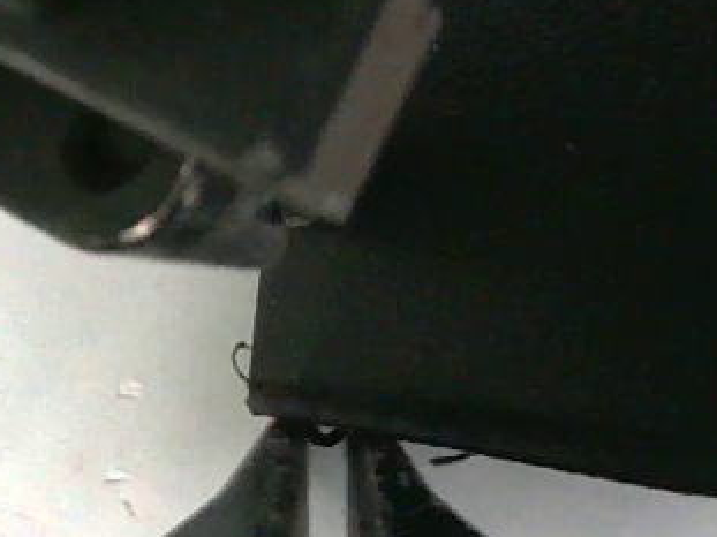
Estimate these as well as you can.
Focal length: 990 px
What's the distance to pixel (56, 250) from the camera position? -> Around 15.1 cm.
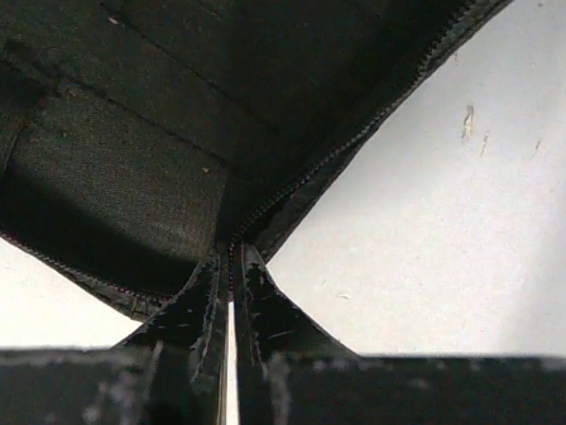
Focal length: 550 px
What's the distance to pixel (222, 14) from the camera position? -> Around 13.0 cm.
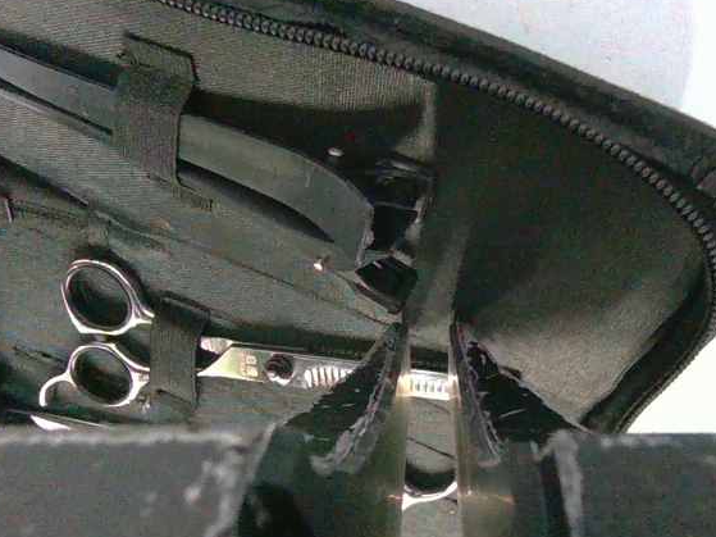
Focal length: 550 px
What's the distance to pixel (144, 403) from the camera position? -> Around 19.9 cm.
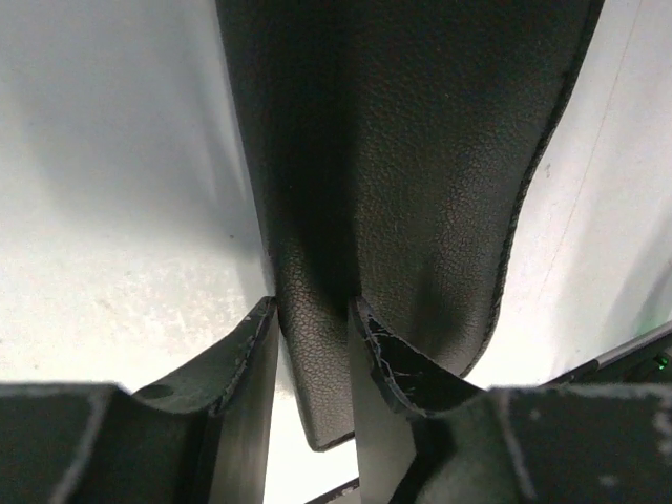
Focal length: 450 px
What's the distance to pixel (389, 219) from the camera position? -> Around 15.3 cm.
